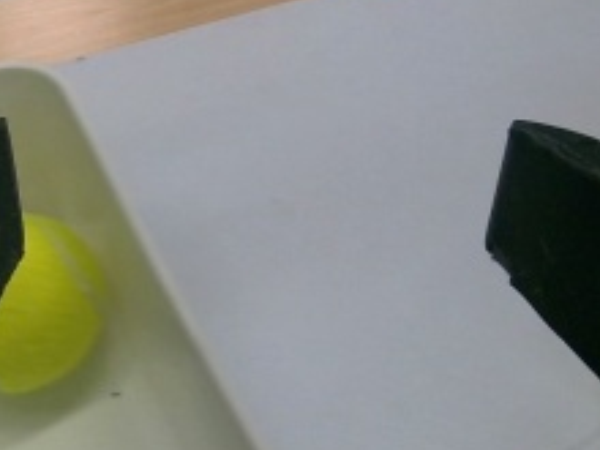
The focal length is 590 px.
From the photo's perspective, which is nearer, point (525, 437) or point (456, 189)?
point (525, 437)

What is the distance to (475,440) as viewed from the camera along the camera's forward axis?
0.259 meters

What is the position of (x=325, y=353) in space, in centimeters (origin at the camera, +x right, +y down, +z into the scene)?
(1.0, 5.6, 26.5)

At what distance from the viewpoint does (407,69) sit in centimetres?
38.3

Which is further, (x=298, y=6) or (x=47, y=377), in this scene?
(x=298, y=6)

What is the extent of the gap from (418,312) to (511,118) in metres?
0.155

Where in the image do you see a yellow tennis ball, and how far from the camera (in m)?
[36,309], 0.198 m

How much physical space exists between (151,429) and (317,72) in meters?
0.232

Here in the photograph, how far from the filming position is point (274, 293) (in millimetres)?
275

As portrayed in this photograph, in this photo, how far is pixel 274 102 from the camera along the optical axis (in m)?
0.344

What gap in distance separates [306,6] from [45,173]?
0.241 metres

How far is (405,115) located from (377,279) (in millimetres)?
115

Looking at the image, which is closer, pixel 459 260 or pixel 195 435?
pixel 195 435

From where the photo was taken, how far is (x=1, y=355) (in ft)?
0.642

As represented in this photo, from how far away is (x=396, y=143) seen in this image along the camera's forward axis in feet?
1.130

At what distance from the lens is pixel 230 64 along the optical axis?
1.163ft

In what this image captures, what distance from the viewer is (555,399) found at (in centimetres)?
27.8

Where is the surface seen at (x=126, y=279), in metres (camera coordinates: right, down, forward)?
(-0.060, 0.019, 0.199)
